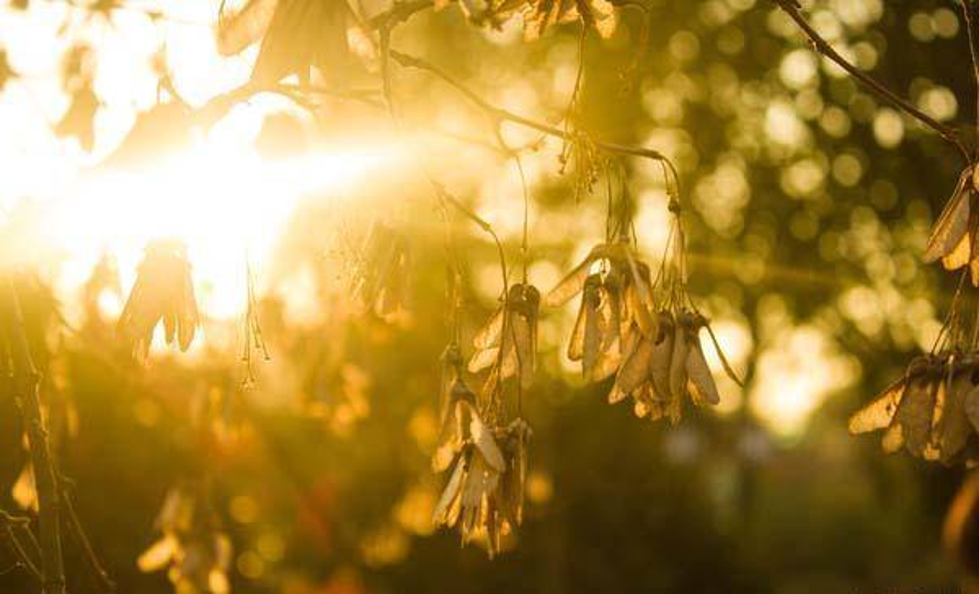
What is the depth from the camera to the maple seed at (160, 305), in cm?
76.2
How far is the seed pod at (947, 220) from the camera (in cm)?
77.0
